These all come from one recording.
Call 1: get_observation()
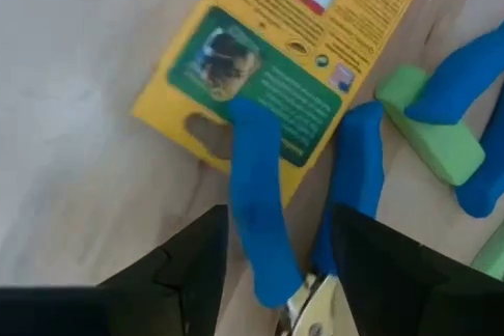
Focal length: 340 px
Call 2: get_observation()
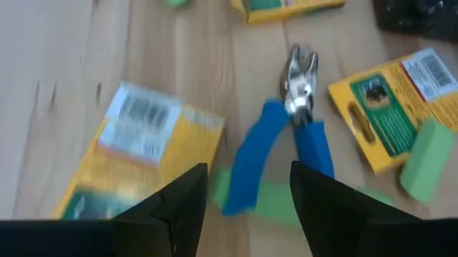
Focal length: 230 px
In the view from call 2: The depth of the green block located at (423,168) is 0.16 m.
